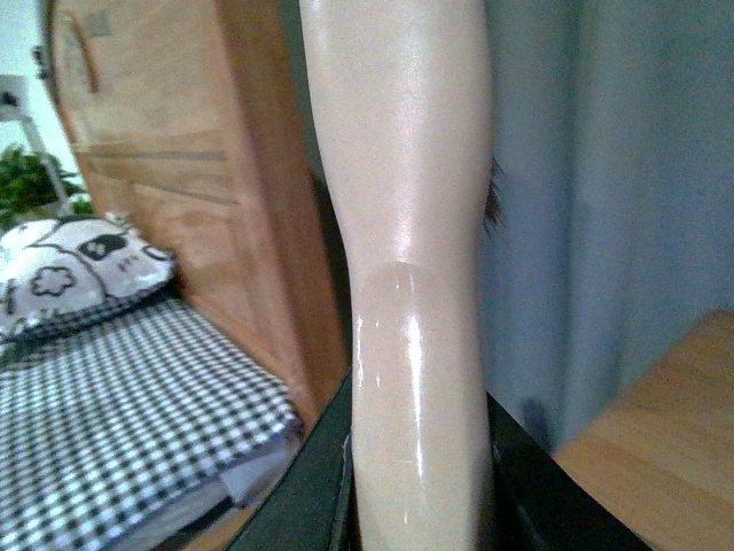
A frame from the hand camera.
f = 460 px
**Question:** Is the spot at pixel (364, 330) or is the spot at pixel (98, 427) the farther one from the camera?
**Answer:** The spot at pixel (98, 427)

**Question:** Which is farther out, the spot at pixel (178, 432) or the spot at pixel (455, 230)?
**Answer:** The spot at pixel (178, 432)

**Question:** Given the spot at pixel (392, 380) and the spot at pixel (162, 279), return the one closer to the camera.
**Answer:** The spot at pixel (392, 380)

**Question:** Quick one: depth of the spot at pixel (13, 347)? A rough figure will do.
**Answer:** Roughly 0.91 meters

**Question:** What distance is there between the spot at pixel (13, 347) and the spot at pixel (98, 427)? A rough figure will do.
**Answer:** Roughly 0.46 meters

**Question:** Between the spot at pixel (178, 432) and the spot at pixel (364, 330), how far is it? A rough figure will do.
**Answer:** Roughly 0.58 meters

